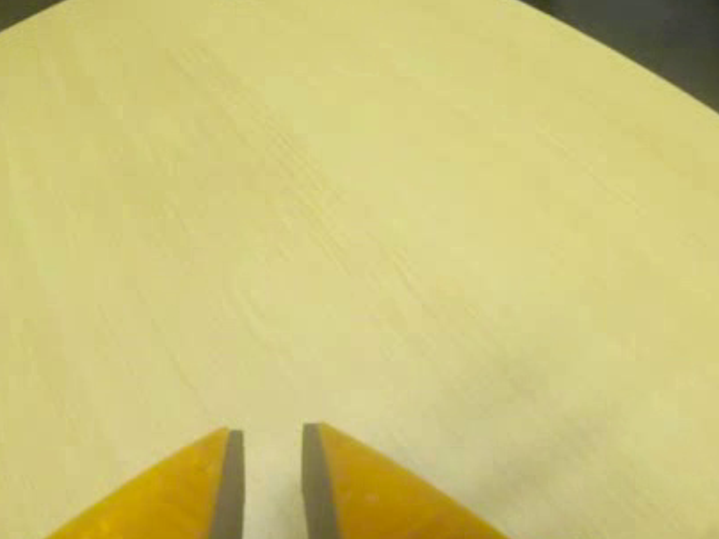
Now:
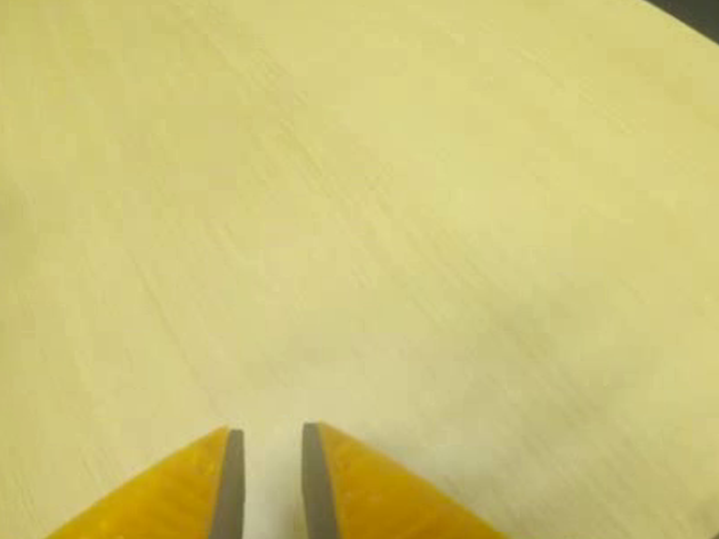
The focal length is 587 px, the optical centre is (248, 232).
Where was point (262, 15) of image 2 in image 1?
[266, 73]
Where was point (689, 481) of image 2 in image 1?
[686, 514]
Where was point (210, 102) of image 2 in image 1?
[218, 159]
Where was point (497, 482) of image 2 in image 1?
[502, 520]
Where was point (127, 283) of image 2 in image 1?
[141, 336]
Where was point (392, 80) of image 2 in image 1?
[394, 141]
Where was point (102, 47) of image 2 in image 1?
[107, 100]
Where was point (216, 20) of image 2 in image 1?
[220, 77]
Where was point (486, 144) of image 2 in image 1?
[485, 204]
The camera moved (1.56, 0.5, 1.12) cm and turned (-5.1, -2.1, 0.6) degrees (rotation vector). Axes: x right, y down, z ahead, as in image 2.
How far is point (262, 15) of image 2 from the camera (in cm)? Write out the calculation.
Match in image 1: (266, 73)
Lens distortion: too large to triangulate
Depth ≈ 36.8 cm
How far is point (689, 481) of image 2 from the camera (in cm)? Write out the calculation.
Match in image 1: (686, 514)
Lens distortion: too large to triangulate
Depth ≈ 14.8 cm
